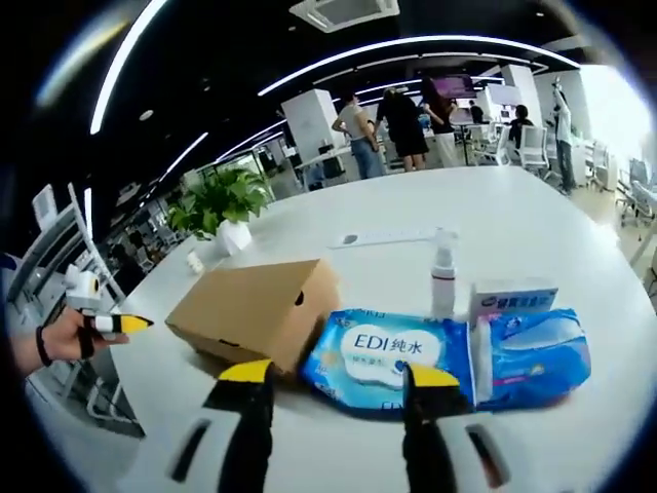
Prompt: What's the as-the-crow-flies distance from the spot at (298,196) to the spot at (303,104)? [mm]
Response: 4950 millimeters

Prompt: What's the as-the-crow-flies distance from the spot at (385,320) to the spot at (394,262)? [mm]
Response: 171 millimeters

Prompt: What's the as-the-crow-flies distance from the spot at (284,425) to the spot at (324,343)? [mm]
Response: 116 millimeters

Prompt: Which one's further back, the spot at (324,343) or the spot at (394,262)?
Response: The spot at (394,262)

